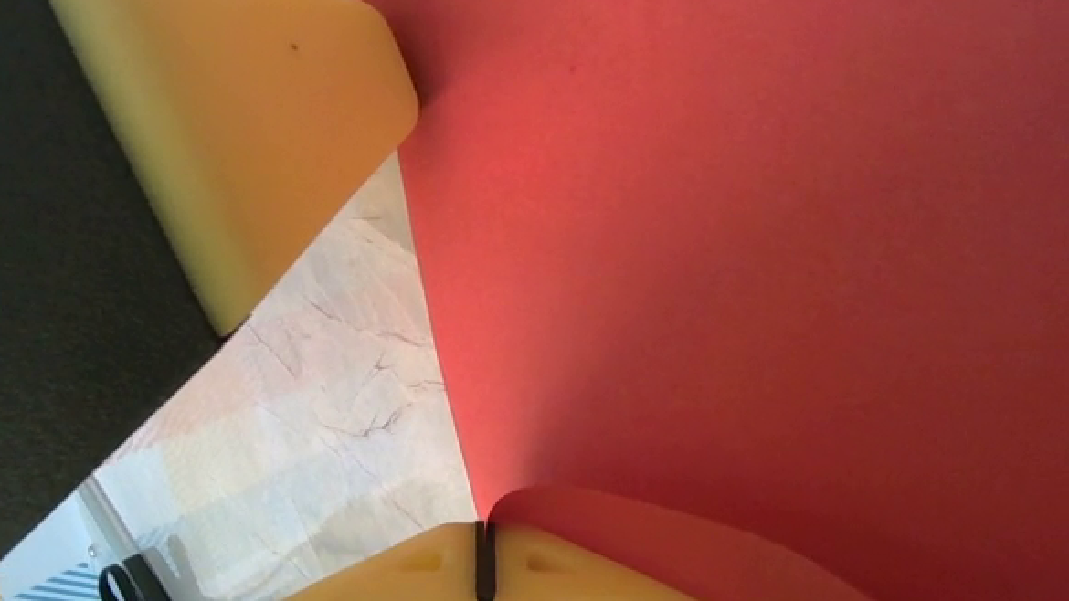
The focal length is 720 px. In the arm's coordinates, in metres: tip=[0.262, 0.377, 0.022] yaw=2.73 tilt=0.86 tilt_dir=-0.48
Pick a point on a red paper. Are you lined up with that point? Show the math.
Red paper: pixel (737, 152)
Where the gripper would land if lowered vertically: (542, 528)
Offset right in the image ≈ 0.023 m
Offset up in the image ≈ 0.056 m
Image right, in the arm's axes = (cos(yaw), sin(yaw)) = (cos(2.73), sin(2.73)) = (-0.916, 0.400)
Image up, in the arm's axes = (-sin(yaw), cos(yaw)) = (-0.400, -0.916)
Move = offset right × image right + offset up × image up = 0.023 × (-0.916, 0.400) + 0.056 × (-0.400, -0.916) = (-0.043, -0.042) m
Goal = tip + move = (0.262, 0.377) + (-0.043, -0.042) = (0.219, 0.335) m
Length of the move = √((-0.043)² + (-0.042)²) = 0.060 m
Lined up (within 0.02 m)? 0.060 ≥ 0.02, so no
